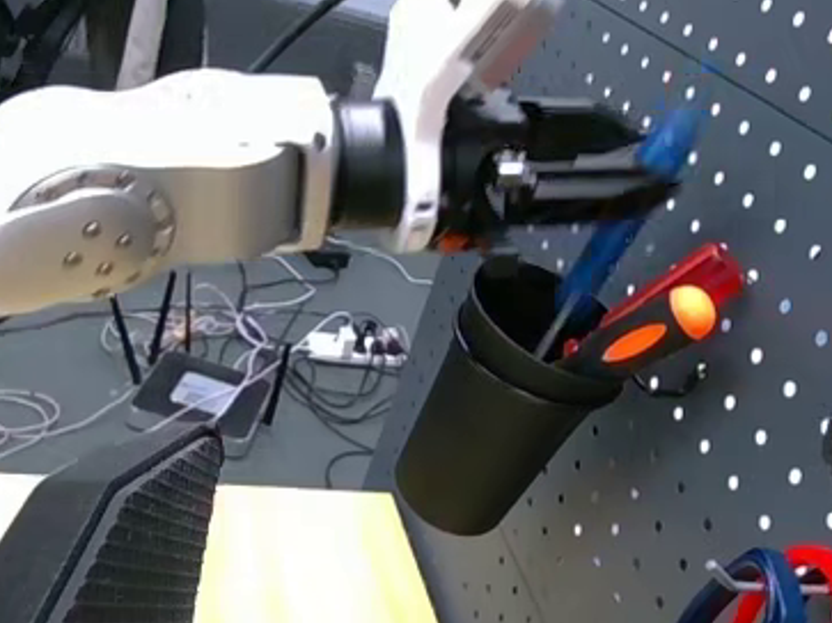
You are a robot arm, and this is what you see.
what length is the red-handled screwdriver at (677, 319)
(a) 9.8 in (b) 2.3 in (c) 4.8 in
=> b
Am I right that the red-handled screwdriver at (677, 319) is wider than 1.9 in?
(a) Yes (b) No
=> b
